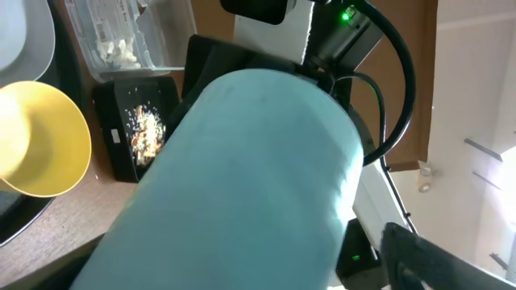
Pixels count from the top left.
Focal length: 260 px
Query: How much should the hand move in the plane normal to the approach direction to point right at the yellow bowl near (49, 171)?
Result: left 0.243m / down 0.088m
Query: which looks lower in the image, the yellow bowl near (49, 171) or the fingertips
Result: the fingertips
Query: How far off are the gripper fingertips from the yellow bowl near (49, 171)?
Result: around 0.318m
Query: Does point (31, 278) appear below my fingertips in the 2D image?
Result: yes
